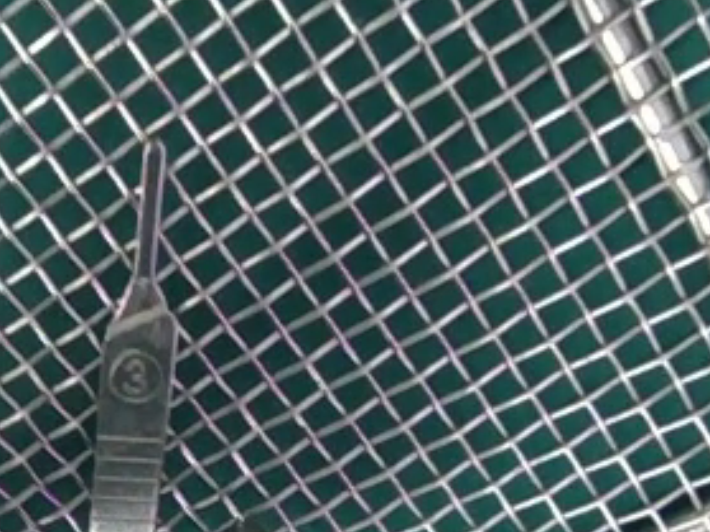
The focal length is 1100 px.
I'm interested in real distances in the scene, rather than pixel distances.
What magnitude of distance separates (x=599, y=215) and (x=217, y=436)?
0.054 metres

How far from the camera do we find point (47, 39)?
12.5 centimetres

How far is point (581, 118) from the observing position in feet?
0.455

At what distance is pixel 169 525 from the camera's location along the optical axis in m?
0.149

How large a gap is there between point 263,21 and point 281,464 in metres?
0.057

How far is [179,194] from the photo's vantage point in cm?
13.4

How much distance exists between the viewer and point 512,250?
0.143m

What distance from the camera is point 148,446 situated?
141mm

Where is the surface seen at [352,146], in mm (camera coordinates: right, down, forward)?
(-1, -14, 135)

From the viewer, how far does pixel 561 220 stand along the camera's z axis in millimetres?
143

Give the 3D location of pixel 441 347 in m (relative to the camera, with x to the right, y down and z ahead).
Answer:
(0.010, 0.011, 0.146)

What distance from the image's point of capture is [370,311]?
0.467 ft

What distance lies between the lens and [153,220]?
13.2 centimetres

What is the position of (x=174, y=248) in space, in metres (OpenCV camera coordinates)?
(-0.022, -0.002, 0.136)
